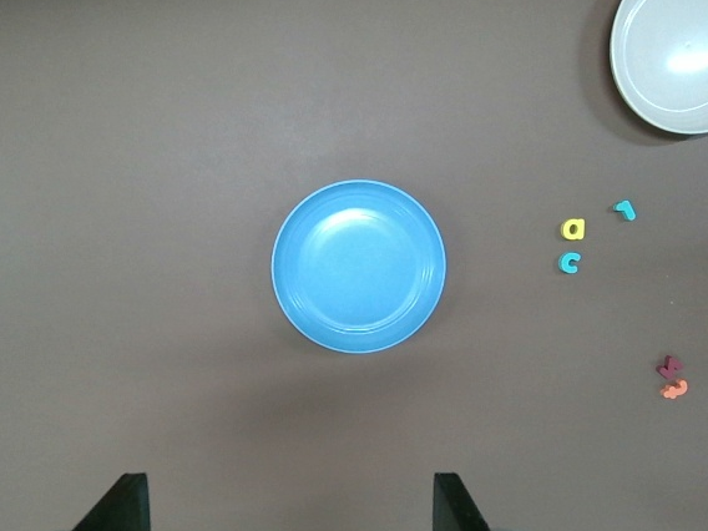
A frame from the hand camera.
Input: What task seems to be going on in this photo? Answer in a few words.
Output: Possibly sorting small letters and numbers onto plates
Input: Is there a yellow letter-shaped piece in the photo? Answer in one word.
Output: Yes
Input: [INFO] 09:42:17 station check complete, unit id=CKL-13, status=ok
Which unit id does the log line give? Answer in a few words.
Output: CKL-13
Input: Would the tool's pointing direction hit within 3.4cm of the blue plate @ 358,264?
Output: No
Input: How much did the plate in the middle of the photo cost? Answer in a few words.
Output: Can't tell from the photo
